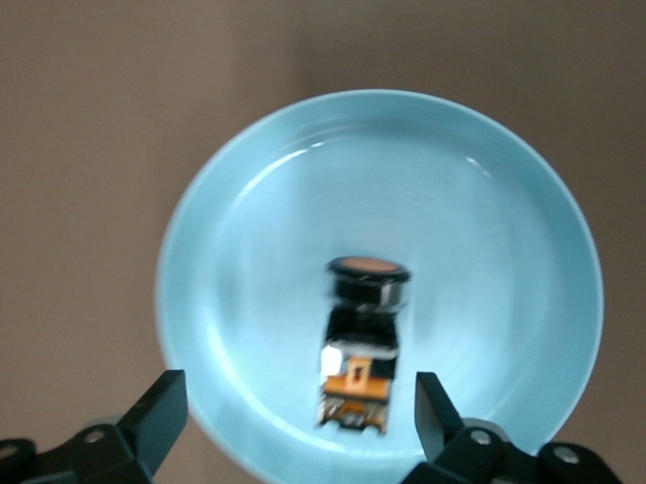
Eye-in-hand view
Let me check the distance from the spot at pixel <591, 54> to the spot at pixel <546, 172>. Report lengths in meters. 0.05
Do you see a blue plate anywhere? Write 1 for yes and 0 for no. 1
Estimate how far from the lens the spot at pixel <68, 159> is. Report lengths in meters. 0.19
